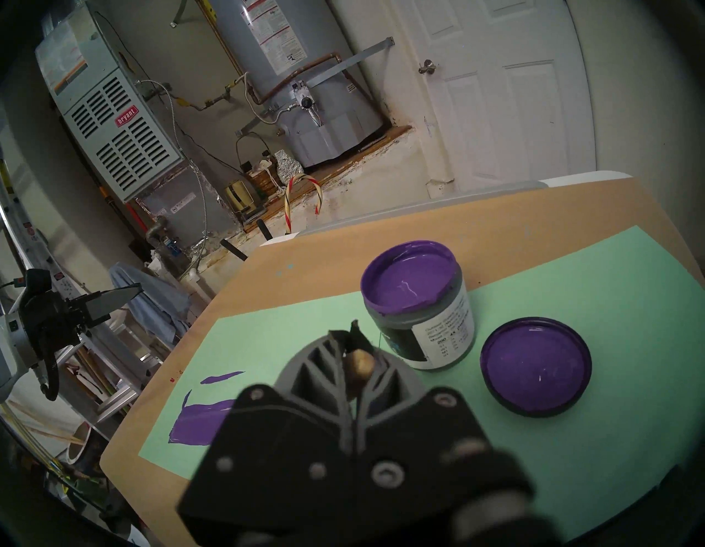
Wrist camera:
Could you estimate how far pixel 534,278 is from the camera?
0.22m
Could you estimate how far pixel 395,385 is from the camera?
0.09m
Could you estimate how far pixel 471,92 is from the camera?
1.08m
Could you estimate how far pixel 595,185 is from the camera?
0.26m
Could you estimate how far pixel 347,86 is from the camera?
1.40m
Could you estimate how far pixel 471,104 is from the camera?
1.13m
